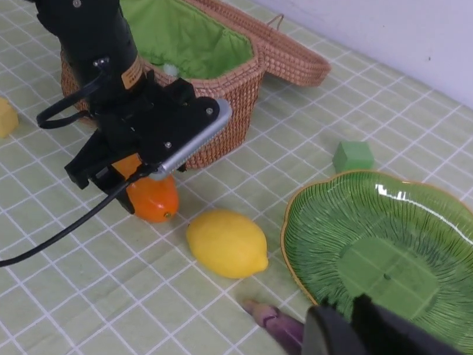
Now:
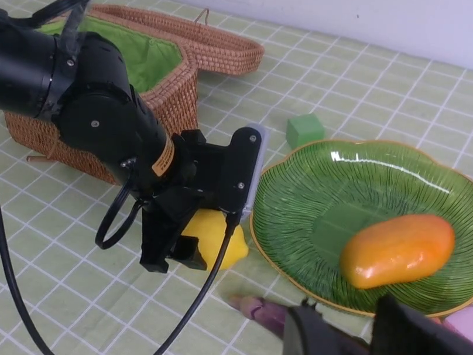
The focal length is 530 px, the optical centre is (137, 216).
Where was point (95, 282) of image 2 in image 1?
[115, 253]
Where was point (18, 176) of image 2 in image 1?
[61, 133]
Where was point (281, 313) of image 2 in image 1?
[294, 326]
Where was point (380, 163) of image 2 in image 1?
[421, 207]
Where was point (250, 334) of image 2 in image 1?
[257, 340]
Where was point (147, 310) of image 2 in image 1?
[160, 292]
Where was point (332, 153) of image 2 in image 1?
[376, 185]
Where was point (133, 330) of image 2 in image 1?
[143, 307]
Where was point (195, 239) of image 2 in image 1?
moved
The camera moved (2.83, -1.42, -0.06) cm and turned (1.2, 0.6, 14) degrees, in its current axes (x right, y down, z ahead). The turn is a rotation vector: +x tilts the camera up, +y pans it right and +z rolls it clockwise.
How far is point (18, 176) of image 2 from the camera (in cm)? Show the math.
Same point in image 1: (61, 133)
Lens distortion: small
Without the rotation = (61, 133) rotated by (-1.2, -0.6, -14) degrees = (39, 166)
Shift in x = 39 - 18 = 21 px
Pixels from centre = 39 - 137 = -98 px
Depth = (focal length · move right - pixels from centre · move ahead) / shift = (530 · 2.83 - (-98) · (-0.06)) / 21 = (1499.9 - 5.88) / 21 = 1494.02 / 21 = 71.1 cm
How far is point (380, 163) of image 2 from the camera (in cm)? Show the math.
Same point in image 1: (421, 207)
Lens distortion: small
Without the rotation = (421, 207) rotated by (-1.2, -0.6, -14) degrees = (404, 151)
Shift in x = 404 - 380 = 24 px
Pixels from centre = 404 - 137 = 267 px
Depth = (focal length · move right - pixels from centre · move ahead) / shift = (530 · 2.83 - 267 · (-0.06)) / 24 = (1499.9 - (-16.02)) / 24 = 1515.92 / 24 = 63.2 cm
